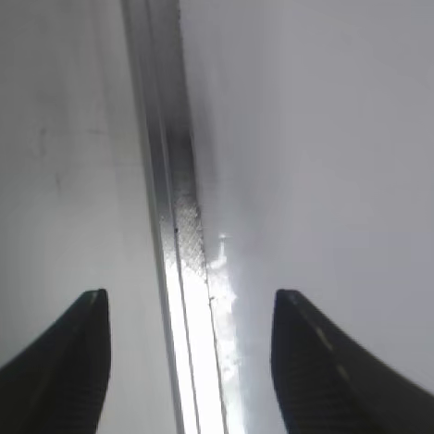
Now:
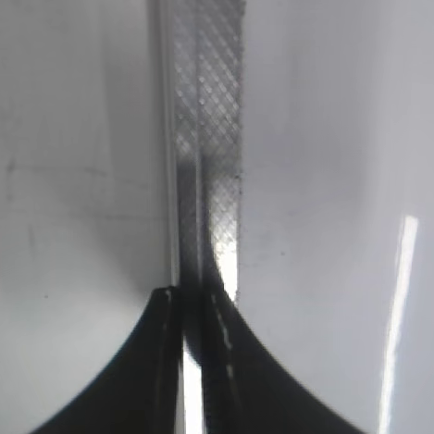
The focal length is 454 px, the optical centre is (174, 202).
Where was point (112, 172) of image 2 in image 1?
[108, 131]
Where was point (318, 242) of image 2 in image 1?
[256, 174]
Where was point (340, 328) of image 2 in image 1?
[283, 241]
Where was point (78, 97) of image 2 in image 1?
[83, 82]
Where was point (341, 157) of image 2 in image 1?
[261, 111]
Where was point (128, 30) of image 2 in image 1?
[112, 37]
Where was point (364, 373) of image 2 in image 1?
[309, 280]
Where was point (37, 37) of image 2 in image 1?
[57, 46]
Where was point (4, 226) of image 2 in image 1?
[39, 171]
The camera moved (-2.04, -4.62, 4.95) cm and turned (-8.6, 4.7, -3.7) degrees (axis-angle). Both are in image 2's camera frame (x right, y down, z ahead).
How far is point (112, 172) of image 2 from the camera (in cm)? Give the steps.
Match in image 1: (108, 131)
Lens distortion: small
Without the rotation = (108, 131) rotated by (8.6, -4.7, 3.7) degrees = (73, 52)
Disparity in y = 52 − 172 = -120 px
Pixels from centre = 52 − 202 = -150 px
Depth = (focal length × move down − pixels from centre × move ahead) / disparity = (454 × (-4.62) − (-150) × 4.95) / (-120) = (-2097.48 − (-742.5)) / (-120) = -1354.98 / (-120) = 11.3 cm
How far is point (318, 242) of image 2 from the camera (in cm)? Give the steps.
Match in image 1: (256, 174)
Lens distortion: small
Without the rotation = (256, 174) rotated by (8.6, -4.7, 3.7) degrees = (223, 109)
Disparity in y = 109 − 242 = -133 px
Pixels from centre = 109 − 202 = -93 px
Depth = (focal length × move down − pixels from centre × move ahead) / disparity = (454 × (-4.62) − (-93) × 4.95) / (-133) = (-2097.48 − (-460.35)) / (-133) = -1637.13 / (-133) = 12.3 cm
